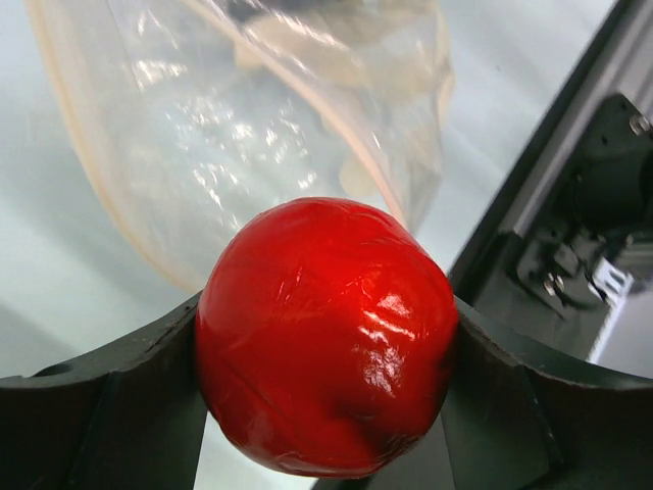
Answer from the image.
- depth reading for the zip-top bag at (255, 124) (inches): 10.4
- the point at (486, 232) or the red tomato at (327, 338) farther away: point at (486, 232)
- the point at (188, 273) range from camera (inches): 9.7
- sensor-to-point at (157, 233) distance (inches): 9.6
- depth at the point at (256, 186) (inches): 10.3
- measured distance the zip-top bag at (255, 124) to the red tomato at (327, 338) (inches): 8.1
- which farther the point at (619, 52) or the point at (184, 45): point at (619, 52)
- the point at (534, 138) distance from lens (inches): 13.4
